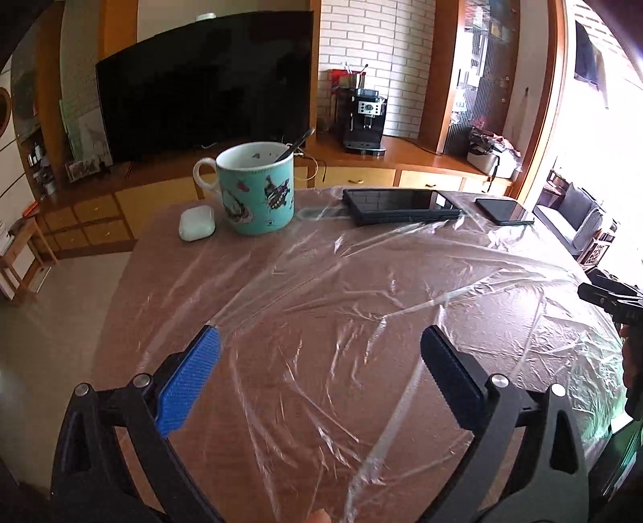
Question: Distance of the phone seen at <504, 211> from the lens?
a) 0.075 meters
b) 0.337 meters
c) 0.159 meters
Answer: b)

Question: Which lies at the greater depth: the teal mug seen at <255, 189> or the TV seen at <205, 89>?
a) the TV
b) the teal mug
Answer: a)

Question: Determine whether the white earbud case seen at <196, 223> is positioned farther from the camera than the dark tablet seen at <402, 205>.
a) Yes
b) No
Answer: b)

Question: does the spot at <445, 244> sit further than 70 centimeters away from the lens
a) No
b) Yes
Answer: a)

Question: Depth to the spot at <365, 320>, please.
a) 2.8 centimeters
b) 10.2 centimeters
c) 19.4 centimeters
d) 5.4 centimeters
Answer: c)

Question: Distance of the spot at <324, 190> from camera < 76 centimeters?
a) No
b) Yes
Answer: b)

